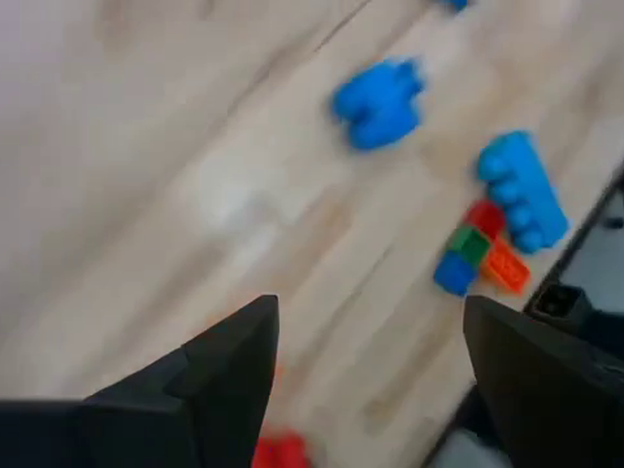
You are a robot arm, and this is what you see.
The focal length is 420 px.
- Tell me how far into the scene pixel (386, 267) sits, measured from the camera. Report lengths in m. Use a full sentence.
- Pixel (386, 267) lies at roughly 0.405 meters from the camera.
- Pixel (247, 427) and pixel (161, 107): which of them is farther from the lens? Use a full sentence.
- Of pixel (247, 427) and pixel (161, 107), the one with the larger depth is pixel (161, 107).
- I want to know how far pixel (536, 217) is from pixel (161, 107). Report lengths in m. Use a full sentence.
- Going straight from pixel (536, 217) to pixel (161, 107) covers 0.375 meters.
- Length of the straight line joining pixel (438, 276) and pixel (386, 267), in m? Use a full sentence.
- The straight-line distance between pixel (438, 276) and pixel (386, 267) is 0.058 meters.
- Kindly provide the distance between pixel (40, 144) and pixel (180, 30). Report lengths in m. Use a full sentence.
- A straight line from pixel (40, 144) to pixel (180, 30) would be 0.130 meters long.
- Judging by depth only, is pixel (180, 30) nearer to the viewer than pixel (438, 276)? (Y/N)
- Y.
- Is pixel (536, 217) in excess of 0.7 meters from the lens? (Y/N)
- N.
- Need depth of pixel (40, 144) from the camera. Report lengths in m. Use a full sentence.
- The camera sees pixel (40, 144) at a depth of 0.299 meters.
